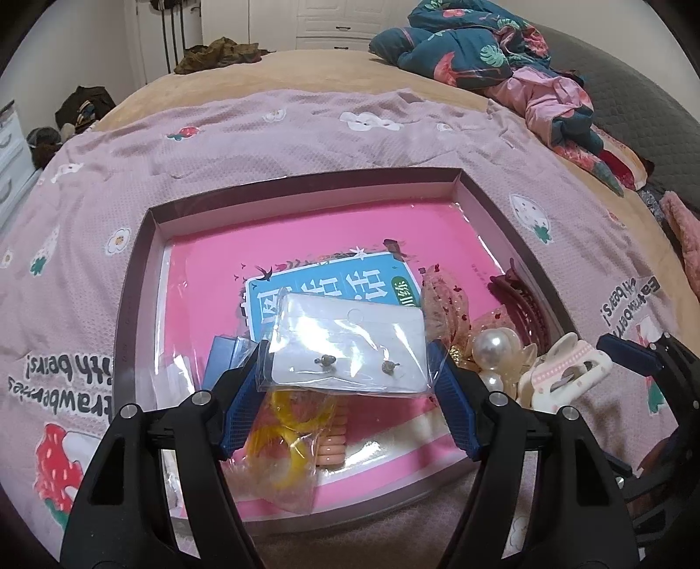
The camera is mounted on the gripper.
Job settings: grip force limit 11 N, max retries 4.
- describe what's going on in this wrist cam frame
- The gripper is holding a small clear packet with a white card and two small studs, above an open box of small items and hair accessories. The box sits on a bed with a strawberry-print cover. A bunched-up floral blanket and white drawers are in the background.
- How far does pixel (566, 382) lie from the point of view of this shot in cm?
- about 10.4 cm
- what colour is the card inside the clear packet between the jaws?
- The card is white.
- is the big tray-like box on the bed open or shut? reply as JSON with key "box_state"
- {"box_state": "open"}
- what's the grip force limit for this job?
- The grip force limit is 11 N.
